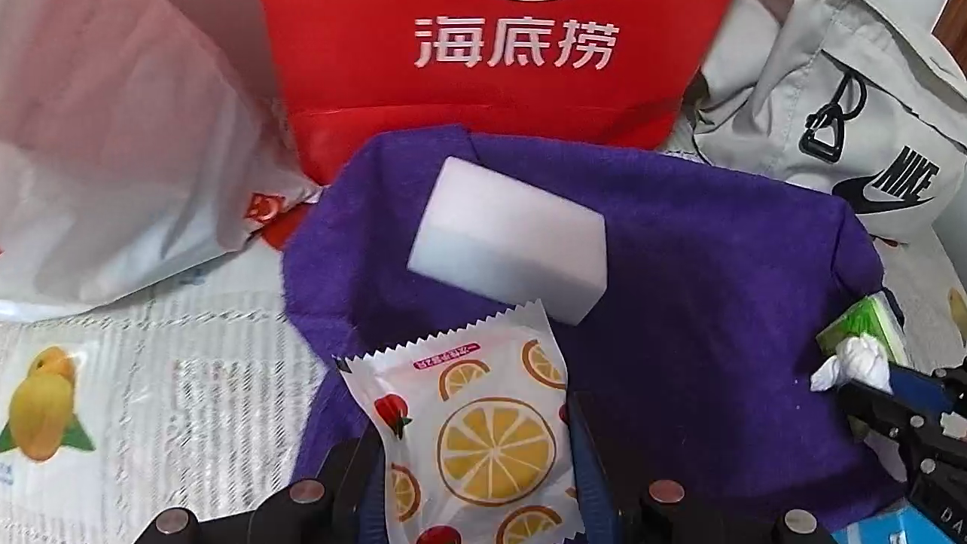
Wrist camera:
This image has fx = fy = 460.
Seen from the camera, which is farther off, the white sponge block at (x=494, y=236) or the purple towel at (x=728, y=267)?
The purple towel.
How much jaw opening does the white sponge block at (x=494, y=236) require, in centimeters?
5.4cm.
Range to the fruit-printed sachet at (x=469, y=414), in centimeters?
10.9cm.
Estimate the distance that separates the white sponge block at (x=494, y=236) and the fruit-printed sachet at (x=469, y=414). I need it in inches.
3.7in.
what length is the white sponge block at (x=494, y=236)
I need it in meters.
0.081m.
